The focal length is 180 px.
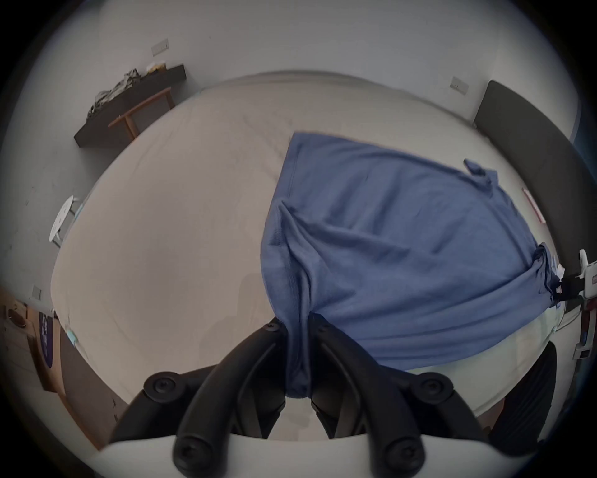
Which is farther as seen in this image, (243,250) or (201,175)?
(201,175)

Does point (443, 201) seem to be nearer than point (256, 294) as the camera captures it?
No

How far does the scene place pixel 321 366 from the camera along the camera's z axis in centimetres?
7.3

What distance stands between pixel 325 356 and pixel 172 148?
1.593 ft

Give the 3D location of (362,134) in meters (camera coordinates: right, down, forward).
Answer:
(0.139, -0.232, 0.329)

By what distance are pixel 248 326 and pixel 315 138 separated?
304 millimetres

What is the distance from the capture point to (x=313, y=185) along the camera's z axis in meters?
0.22

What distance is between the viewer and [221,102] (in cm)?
48.5

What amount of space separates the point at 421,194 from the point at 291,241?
0.21 meters

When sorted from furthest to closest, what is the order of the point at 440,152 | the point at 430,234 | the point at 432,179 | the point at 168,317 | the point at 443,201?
the point at 440,152
the point at 432,179
the point at 443,201
the point at 430,234
the point at 168,317

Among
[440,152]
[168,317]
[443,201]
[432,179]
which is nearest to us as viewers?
[168,317]

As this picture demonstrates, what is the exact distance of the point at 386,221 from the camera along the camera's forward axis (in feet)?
0.62

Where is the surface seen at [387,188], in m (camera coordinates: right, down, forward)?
(0.122, -0.071, 0.216)

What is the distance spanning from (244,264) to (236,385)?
138mm

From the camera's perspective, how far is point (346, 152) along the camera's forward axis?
0.26 meters

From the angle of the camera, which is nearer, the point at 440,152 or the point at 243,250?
the point at 243,250

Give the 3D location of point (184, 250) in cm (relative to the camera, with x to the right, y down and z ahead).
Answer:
(-14.1, 1.3, 18.9)

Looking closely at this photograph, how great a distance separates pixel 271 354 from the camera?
0.07 m

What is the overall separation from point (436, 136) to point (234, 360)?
0.68 m

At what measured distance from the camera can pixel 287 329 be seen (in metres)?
0.09

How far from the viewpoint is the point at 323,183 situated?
22.1cm

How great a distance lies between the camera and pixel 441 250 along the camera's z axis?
16.8 centimetres

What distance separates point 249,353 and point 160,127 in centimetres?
76.4
